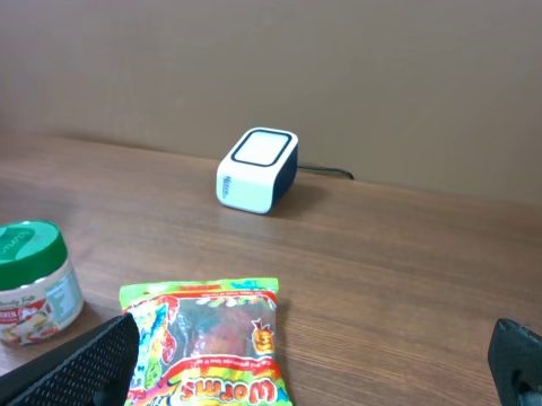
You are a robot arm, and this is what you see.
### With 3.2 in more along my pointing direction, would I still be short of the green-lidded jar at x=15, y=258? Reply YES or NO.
YES

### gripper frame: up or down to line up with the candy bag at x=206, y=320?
Move the gripper down.

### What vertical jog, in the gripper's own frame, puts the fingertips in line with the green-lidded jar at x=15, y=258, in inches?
It's 3.1 in down in the gripper's frame.

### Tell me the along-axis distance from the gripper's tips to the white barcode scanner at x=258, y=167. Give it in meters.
Approximately 0.405 m.

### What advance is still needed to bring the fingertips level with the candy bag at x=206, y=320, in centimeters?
15.0 cm forward.

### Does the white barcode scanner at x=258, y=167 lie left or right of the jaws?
Hmm, left.

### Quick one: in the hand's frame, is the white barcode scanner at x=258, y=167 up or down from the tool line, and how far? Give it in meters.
Move 0.095 m down.

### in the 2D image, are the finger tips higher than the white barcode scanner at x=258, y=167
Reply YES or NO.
NO.

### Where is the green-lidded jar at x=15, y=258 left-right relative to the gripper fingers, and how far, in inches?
Roughly 8.8 in to the left.

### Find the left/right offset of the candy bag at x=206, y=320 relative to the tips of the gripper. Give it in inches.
About 3.4 in to the left, I think.

